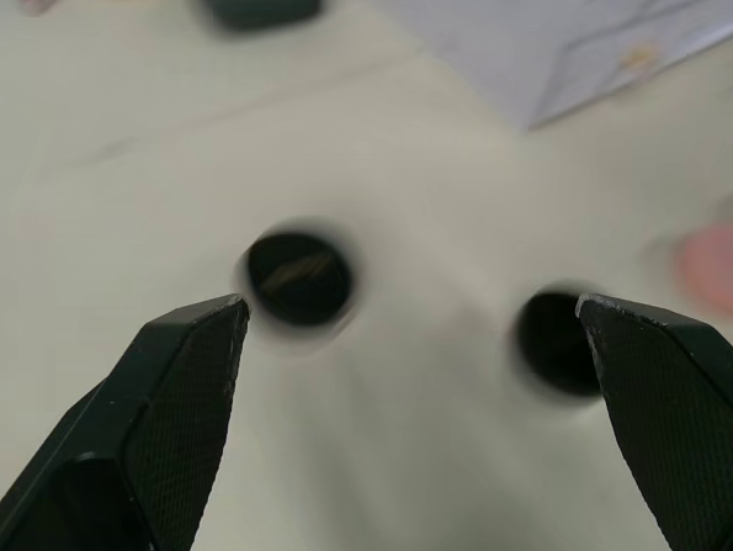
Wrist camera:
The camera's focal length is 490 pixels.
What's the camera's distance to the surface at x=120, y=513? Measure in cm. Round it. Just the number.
6
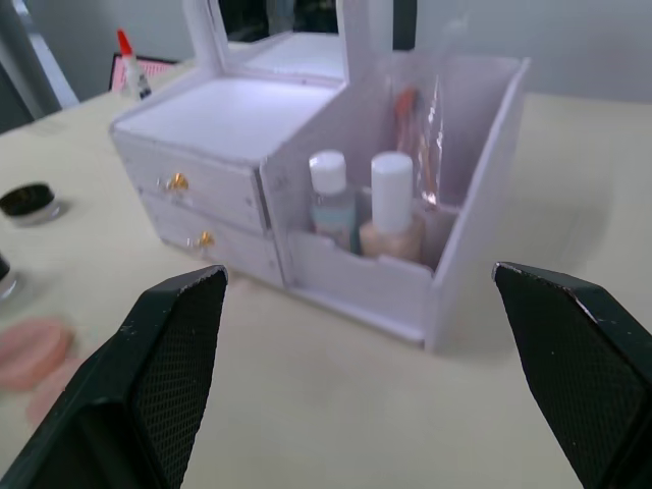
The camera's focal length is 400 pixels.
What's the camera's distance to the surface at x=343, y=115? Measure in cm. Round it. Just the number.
29
